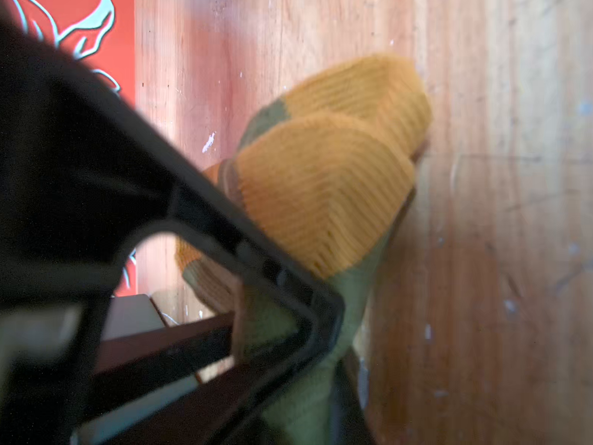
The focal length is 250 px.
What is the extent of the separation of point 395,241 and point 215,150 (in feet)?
0.52

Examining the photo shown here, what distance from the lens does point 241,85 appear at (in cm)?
15.9

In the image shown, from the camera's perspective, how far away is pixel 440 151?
0.227ft

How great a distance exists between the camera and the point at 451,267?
0.225 ft

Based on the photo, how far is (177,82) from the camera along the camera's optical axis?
0.27 m

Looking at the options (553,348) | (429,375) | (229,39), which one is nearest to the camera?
(553,348)

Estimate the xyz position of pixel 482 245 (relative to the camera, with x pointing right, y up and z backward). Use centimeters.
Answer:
(4.6, -0.5, -6.3)

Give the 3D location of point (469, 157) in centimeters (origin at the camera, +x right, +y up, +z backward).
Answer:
(4.4, 1.6, -6.4)

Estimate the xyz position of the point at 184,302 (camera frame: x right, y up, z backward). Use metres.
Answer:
(-0.119, -0.079, -0.271)

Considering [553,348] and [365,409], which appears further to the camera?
[365,409]

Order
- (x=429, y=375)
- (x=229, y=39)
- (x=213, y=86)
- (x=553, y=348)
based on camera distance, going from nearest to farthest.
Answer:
(x=553, y=348)
(x=429, y=375)
(x=229, y=39)
(x=213, y=86)

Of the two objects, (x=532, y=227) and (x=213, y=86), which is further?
(x=213, y=86)

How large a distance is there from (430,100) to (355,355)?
0.08 metres

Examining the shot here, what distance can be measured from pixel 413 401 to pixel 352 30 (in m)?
0.12

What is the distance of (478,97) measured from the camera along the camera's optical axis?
6.2 cm

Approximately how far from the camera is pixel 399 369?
82 mm

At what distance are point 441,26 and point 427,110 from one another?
0.02m

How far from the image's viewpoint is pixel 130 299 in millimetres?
385

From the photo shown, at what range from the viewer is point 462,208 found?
66 mm

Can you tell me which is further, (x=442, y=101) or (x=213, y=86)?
(x=213, y=86)

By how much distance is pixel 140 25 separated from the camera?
17.60 inches

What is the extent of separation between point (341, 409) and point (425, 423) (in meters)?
0.03

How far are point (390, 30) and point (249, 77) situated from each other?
9.6cm
